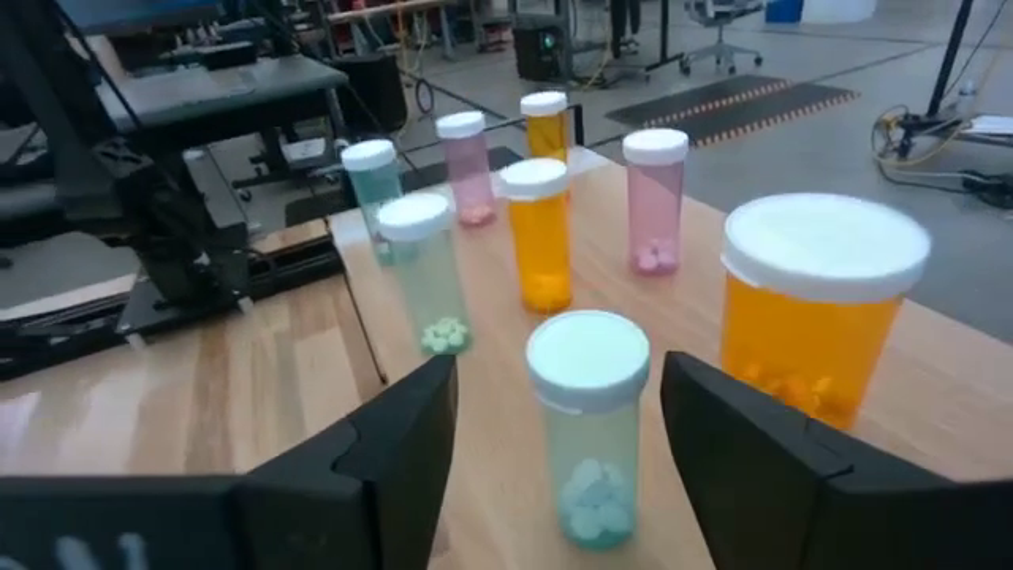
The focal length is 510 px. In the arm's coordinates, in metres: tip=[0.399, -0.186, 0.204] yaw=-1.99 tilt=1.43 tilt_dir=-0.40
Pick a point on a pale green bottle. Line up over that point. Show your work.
Pale green bottle: pixel (589, 426)
Where the gripper would land: (562, 373)
Error right in the picture: about 0.004 m
Error up in the picture: about -0.009 m
Picture right, in the arm's axes = (cos(yaw), sin(yaw)) = (cos(-1.99), sin(-1.99)) = (-0.407, -0.913)
Picture up, in the arm's axes = (-sin(yaw), cos(yaw)) = (0.913, -0.407)
Move = error right * picture right + error up * picture up = 0.004 * (-0.407, -0.913) + (-0.009) * (0.913, -0.407) = (-0.010, 0.000) m
Target = tip + move = (0.399, -0.186) + (-0.010, 0.000) = (0.389, -0.186) m
Distance to move = sqrt((-0.010)^2 + 0.000^2) = 0.010 m
Lined up already (within 0.02 m)? 0.010 < 0.02, so yes
